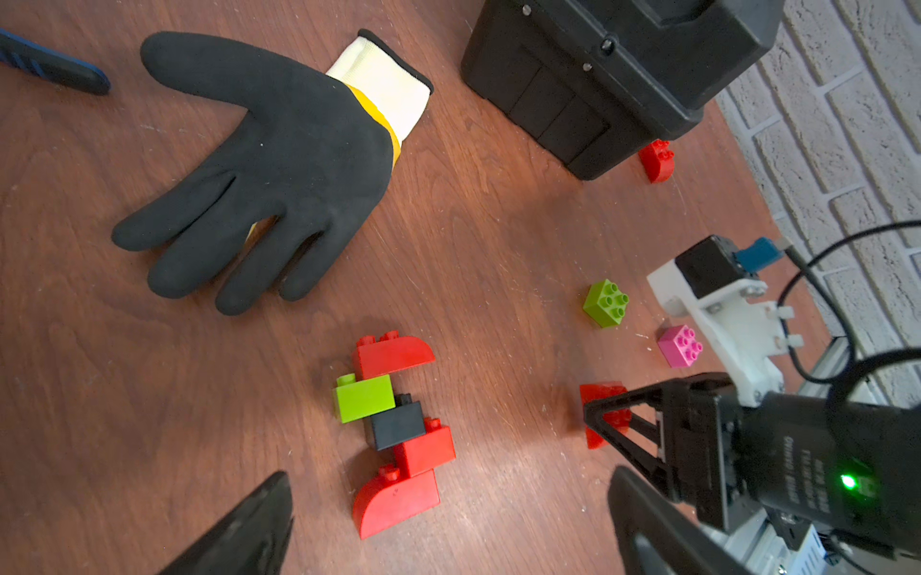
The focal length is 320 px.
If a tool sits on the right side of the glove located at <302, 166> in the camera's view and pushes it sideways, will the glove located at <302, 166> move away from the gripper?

yes

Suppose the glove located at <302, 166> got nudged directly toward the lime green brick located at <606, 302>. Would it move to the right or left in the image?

right

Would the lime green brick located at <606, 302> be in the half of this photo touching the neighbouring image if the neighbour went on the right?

yes

